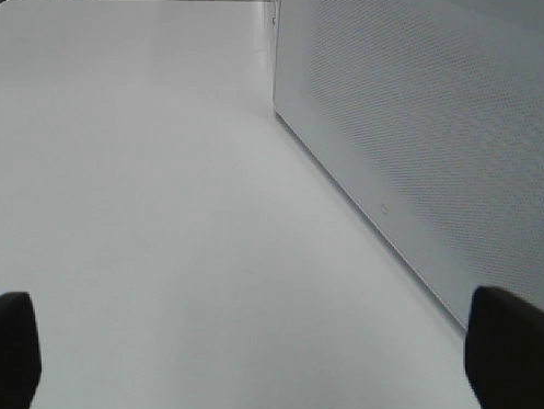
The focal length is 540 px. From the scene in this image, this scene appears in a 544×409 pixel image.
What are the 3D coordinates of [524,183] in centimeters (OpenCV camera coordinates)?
(13.5, -1.1, 29.4)

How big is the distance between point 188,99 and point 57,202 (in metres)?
0.168

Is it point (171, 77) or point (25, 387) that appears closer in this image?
point (25, 387)

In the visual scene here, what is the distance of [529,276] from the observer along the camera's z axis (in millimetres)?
316

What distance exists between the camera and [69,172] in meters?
0.479

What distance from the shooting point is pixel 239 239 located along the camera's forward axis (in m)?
0.436

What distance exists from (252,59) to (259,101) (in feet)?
0.228

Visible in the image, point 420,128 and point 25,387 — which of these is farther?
point 420,128

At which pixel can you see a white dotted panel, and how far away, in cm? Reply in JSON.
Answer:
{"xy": [432, 136], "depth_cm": 34.6}

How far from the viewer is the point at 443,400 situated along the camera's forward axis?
0.359m

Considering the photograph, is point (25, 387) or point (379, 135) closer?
point (25, 387)

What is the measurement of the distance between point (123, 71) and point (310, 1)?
248mm

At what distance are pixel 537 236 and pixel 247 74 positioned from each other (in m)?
0.357

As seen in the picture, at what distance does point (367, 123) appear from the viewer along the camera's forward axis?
403 mm

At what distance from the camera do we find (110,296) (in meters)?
0.400

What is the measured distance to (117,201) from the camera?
46.0 cm

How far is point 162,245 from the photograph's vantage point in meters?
0.431

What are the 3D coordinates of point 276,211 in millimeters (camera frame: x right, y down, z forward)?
(4, 6, 455)
